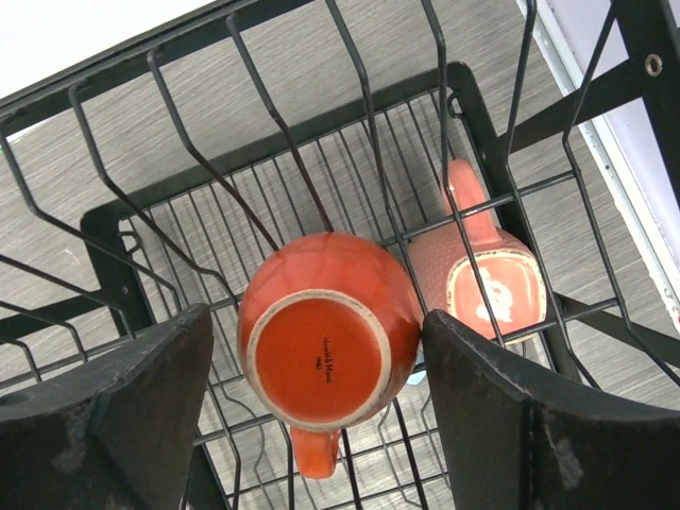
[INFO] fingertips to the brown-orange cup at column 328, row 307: 1.2 in
